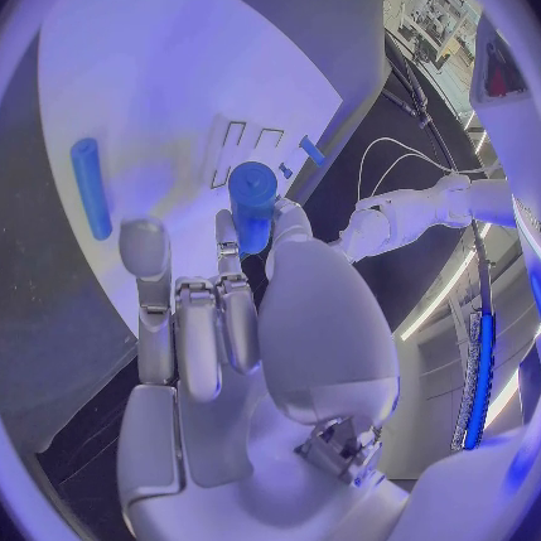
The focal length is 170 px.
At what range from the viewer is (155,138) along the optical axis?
76 millimetres

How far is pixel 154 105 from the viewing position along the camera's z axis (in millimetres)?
61

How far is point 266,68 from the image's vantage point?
9.6 cm

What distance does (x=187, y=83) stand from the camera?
66 mm

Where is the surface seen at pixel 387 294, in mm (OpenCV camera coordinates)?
(757, 132, 955)

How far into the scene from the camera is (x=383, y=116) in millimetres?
474

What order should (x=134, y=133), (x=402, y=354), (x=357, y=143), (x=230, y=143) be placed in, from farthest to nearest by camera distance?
(x=402, y=354) → (x=357, y=143) → (x=230, y=143) → (x=134, y=133)

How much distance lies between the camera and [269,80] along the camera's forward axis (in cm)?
10.7

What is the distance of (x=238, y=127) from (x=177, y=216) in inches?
3.42

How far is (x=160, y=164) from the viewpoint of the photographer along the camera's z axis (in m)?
0.092

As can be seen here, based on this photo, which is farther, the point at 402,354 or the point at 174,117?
the point at 402,354

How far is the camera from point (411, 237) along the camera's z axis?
32.2 cm

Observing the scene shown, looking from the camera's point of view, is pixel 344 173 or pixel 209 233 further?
pixel 344 173

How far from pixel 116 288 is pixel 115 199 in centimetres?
8.8

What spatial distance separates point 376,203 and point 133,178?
443 mm

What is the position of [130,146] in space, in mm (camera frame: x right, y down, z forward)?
(-79, -55, 66)

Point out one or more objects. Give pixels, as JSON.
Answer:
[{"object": "short blue cylinder", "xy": [251, 191]}, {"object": "blue rod", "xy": [90, 186]}]

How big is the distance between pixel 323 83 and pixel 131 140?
225 millimetres
